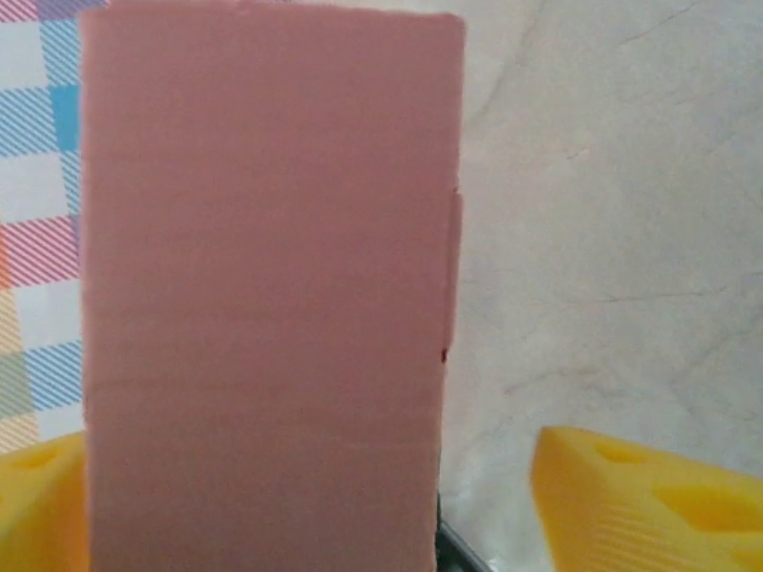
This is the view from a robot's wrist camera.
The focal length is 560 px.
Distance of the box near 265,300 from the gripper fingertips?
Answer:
Close to 3.7 centimetres.
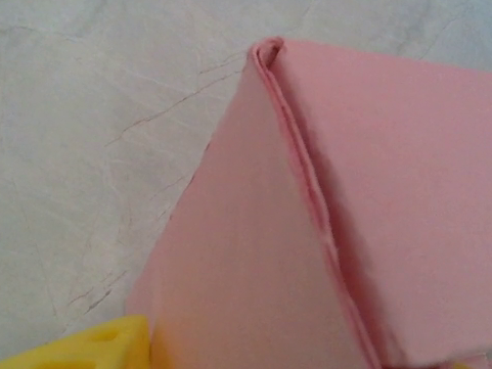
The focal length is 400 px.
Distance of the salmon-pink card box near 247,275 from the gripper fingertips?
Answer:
Close to 4.2 centimetres.
